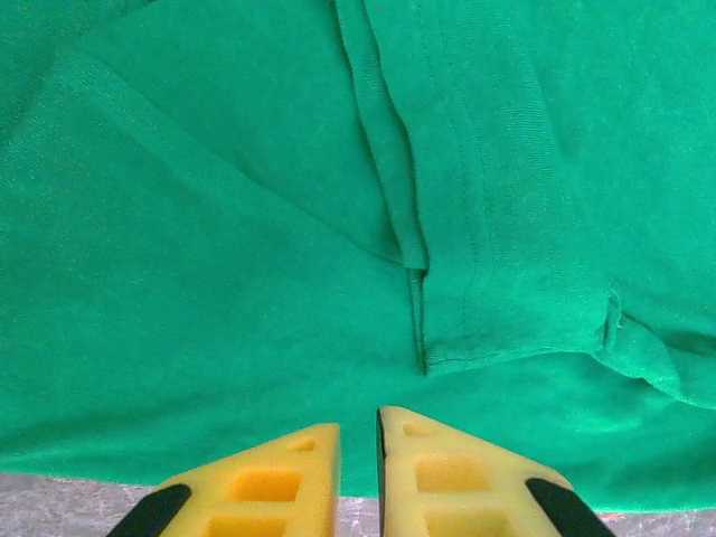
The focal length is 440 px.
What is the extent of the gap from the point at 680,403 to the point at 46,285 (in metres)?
0.268

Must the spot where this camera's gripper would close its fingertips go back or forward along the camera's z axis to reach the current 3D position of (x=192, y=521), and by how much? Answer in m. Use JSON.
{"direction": "back", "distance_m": 0.038}

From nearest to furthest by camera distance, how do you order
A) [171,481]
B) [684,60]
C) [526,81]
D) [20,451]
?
[171,481] < [20,451] < [526,81] < [684,60]

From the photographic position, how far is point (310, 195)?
135 mm

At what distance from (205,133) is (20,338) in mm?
78

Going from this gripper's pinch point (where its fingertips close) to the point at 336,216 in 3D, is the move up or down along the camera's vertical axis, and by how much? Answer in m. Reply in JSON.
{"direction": "up", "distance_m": 0.052}

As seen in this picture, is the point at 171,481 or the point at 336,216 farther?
the point at 336,216

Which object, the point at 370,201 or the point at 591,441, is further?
the point at 591,441

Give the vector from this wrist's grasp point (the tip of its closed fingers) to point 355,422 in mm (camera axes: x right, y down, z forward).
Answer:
(0, 21, 68)

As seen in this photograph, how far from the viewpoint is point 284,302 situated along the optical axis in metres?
0.144

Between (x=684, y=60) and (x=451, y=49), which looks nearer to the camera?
(x=451, y=49)

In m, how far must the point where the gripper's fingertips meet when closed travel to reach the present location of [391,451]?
0.020

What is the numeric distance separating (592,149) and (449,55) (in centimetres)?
7.1

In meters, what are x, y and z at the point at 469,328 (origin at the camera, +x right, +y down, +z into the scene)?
(0.044, 0.022, 0.167)

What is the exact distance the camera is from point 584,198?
0.566ft

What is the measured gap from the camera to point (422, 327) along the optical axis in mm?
162

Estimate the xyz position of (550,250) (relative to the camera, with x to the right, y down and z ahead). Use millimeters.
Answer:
(75, -7, 165)

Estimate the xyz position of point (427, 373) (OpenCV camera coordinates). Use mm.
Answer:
(28, 39, 165)

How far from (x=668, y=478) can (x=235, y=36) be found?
0.271m

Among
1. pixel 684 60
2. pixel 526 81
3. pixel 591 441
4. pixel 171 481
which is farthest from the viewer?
pixel 591 441

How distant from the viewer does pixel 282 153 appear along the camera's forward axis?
129mm

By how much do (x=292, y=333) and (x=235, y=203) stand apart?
0.047m

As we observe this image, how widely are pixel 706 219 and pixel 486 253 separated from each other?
0.391 ft

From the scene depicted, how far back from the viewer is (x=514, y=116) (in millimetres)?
151

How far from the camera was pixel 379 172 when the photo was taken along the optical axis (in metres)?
0.142

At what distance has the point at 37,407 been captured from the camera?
0.129m

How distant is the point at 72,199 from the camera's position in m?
0.118
